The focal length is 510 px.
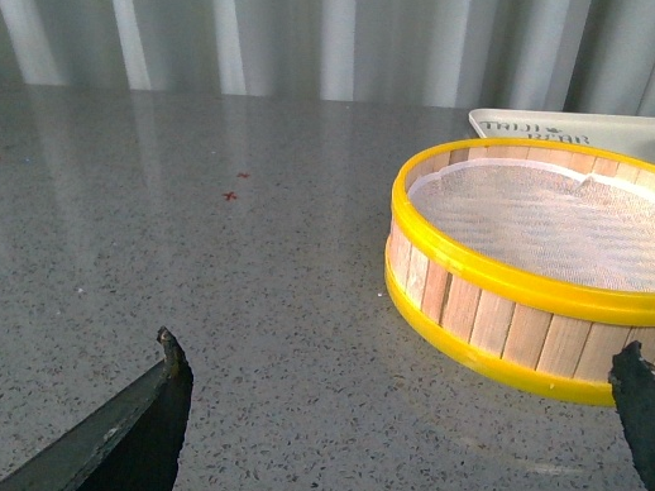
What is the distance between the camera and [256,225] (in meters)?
0.409

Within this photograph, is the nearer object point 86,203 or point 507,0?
point 86,203

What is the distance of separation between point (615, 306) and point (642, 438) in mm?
153

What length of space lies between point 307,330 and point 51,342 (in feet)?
0.470

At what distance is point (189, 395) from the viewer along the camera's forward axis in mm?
98

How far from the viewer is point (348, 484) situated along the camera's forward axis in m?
0.209

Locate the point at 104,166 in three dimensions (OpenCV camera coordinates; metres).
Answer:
(-0.220, -0.078, 0.510)

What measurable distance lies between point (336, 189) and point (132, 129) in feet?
0.954

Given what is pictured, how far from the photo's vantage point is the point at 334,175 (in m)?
0.505

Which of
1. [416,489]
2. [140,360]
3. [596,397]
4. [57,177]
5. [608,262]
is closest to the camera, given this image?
[416,489]

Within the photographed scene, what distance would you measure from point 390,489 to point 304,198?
0.957ft

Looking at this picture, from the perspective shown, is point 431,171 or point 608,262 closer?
point 608,262

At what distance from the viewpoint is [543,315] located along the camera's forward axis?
0.232 m

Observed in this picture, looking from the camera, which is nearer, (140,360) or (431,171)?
(140,360)

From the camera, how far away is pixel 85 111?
67.8cm

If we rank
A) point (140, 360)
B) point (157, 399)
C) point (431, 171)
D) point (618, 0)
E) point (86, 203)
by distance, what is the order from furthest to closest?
point (618, 0) > point (86, 203) > point (431, 171) > point (140, 360) > point (157, 399)

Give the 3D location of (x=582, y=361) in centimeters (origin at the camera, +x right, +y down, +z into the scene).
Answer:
(12.4, 5.6, 23.6)

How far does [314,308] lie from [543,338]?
13.7 cm

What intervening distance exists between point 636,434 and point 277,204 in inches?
14.84

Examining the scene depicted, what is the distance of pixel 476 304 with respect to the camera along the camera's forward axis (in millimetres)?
252

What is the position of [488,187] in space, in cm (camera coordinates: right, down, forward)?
(12.7, -4.5, 39.3)

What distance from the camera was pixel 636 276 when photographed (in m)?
0.299

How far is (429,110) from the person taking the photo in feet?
2.388
